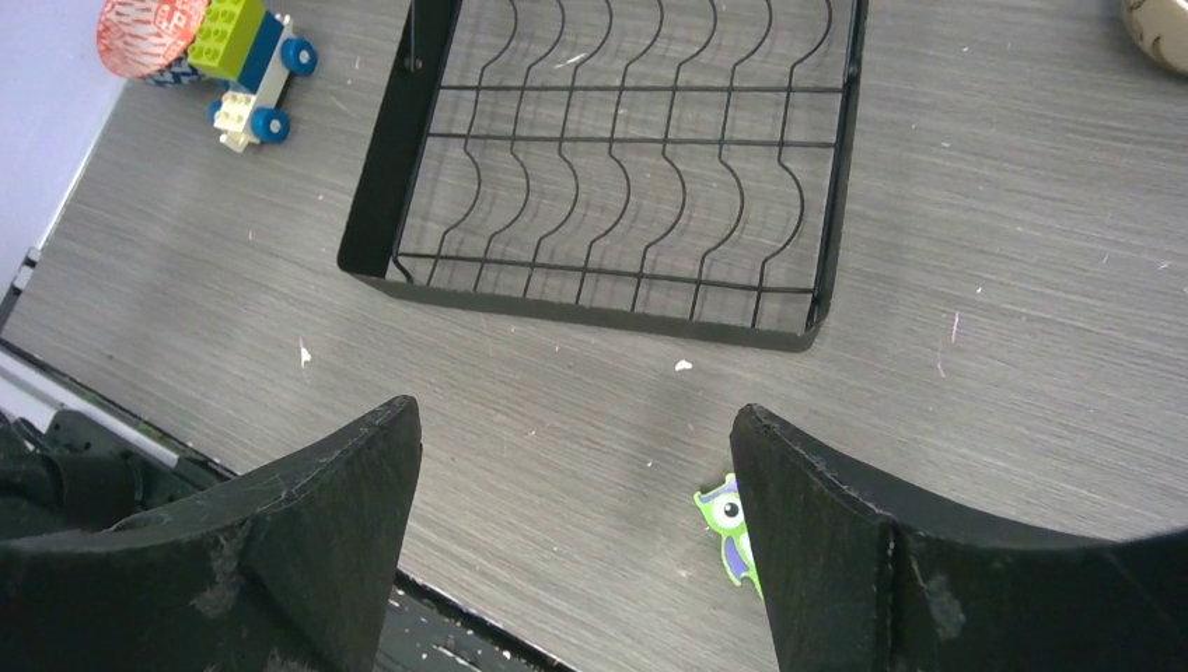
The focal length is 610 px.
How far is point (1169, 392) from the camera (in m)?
0.304
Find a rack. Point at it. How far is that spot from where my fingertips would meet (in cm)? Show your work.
Where the fingertips would meet: pixel (574, 417), depth ≈ 14.9 cm
Rack: pixel (604, 178), depth ≈ 39.9 cm
Forward = object depth - fingertip depth = 39.9 - 14.9 = 25.0 cm
Right of the fingertips ≈ 1.5 cm
Down from the fingertips ≈ -12.7 cm
Distance = √(forward² + right² + down²) = √(25.0² + 1.5² + (-12.7)²) = 28.1 cm
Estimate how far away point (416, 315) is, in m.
0.430
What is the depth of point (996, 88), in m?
0.356
